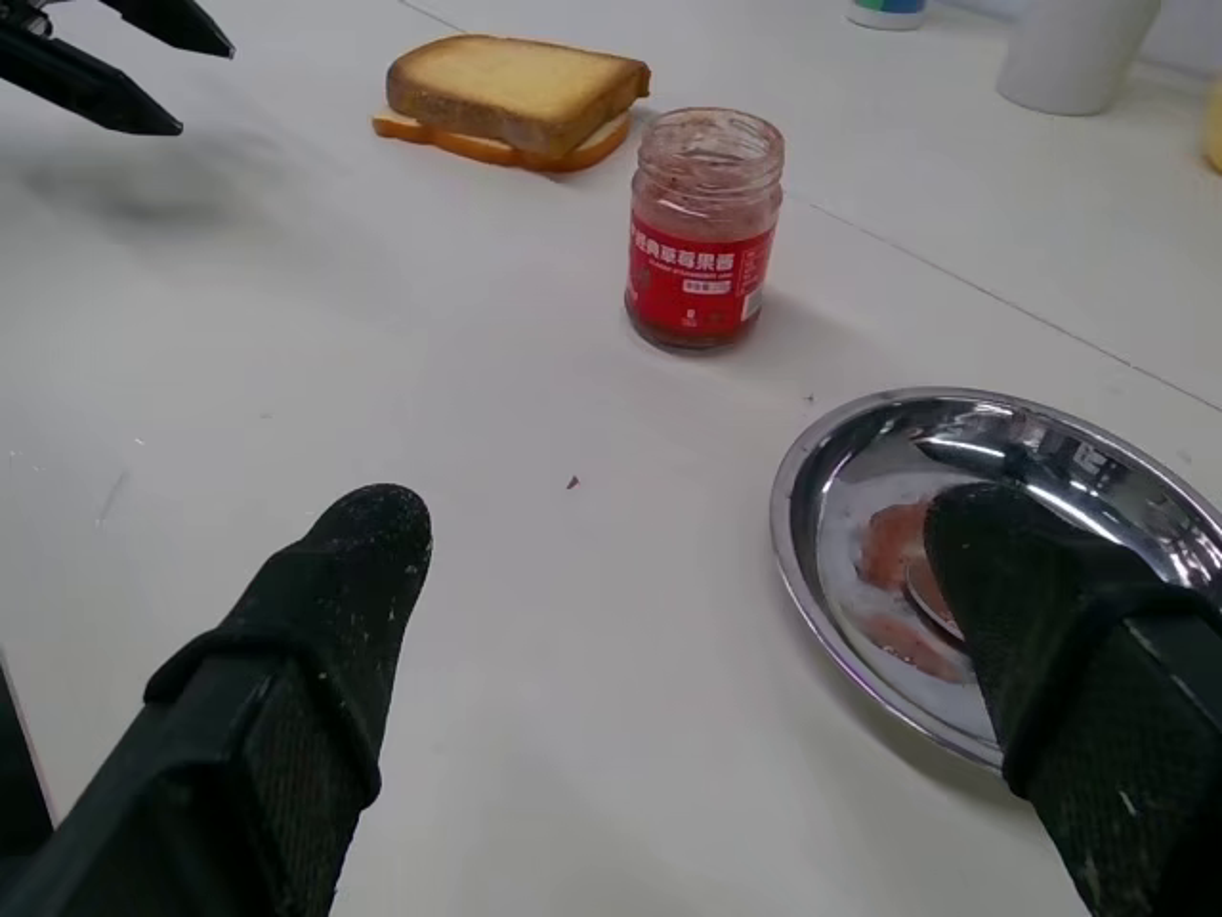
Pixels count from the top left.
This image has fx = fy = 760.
Where is the bread slice located with respect to the camera? Answer as x, y, z in mm, with axes x forward, y left, z up.
Answer:
(419, 37, 202)
Give me the signed offset of the jam jar from the camera along each of the axes x forward, y left, z up, in mm.
Answer:
(270, -37, 99)
